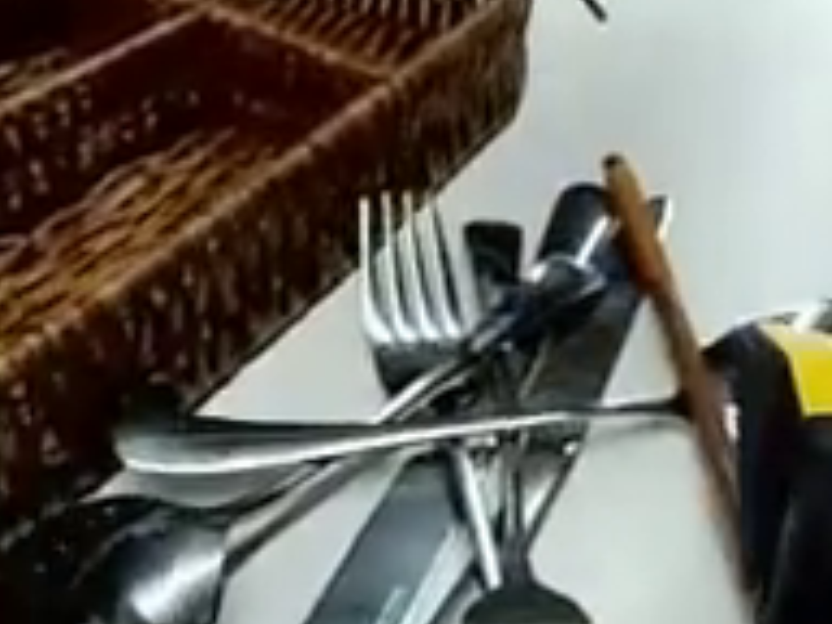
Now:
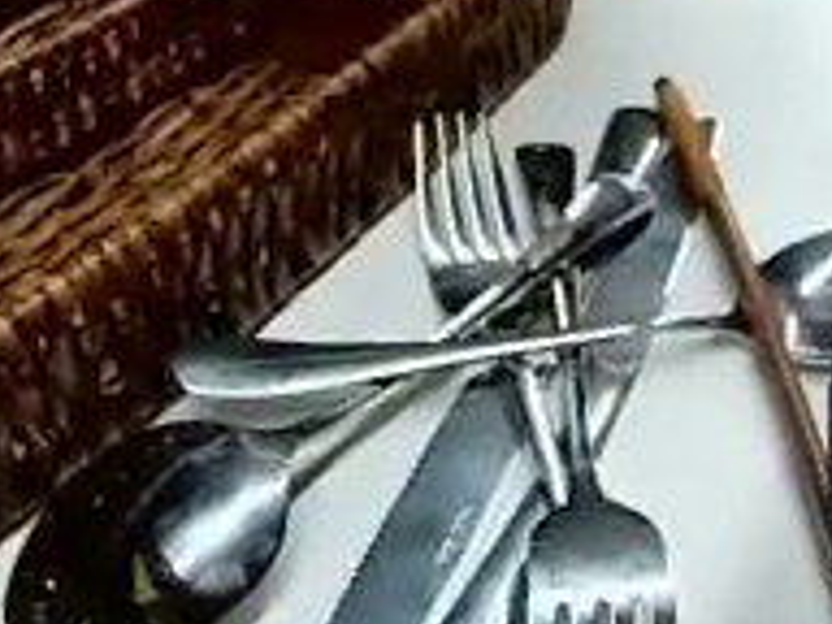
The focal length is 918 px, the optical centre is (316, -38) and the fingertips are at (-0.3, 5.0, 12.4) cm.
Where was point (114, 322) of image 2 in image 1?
[56, 394]
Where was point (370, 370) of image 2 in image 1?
[309, 449]
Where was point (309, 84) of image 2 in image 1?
[258, 159]
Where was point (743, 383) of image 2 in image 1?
[682, 471]
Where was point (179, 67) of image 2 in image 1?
[131, 134]
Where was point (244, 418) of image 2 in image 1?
[183, 493]
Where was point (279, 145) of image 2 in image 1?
[221, 226]
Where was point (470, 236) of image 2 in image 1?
[413, 314]
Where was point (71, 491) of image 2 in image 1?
[13, 558]
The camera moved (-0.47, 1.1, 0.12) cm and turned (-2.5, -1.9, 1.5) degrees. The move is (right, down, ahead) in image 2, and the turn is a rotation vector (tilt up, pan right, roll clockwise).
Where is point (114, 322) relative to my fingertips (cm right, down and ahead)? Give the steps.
Match in image 1: (56, 394)
Lens distortion: too large to triangulate
Depth ≈ 17.5 cm
Right of the camera ≈ -4.1 cm
Down from the camera ≈ 7.4 cm
From the fingertips = (right, down, depth) - fingertips = (-4.1, 7.4, 17.5) - (-0.3, 5.0, 12.4) = (-3.8, 2.4, 5.1) cm
If I closed now, would that point be between the fingertips? no
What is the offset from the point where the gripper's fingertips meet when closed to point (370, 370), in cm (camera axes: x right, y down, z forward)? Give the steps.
Match in image 1: (309, 449)
Lens distortion: too large to triangulate
Depth ≈ 18.8 cm
Right of the camera ≈ 1.2 cm
Down from the camera ≈ 9.0 cm
From the fingertips = (right, down, depth) - fingertips = (1.2, 9.0, 18.8) - (-0.3, 5.0, 12.4) = (1.5, 4.0, 6.4) cm
If I closed now, would that point be between the fingertips? no
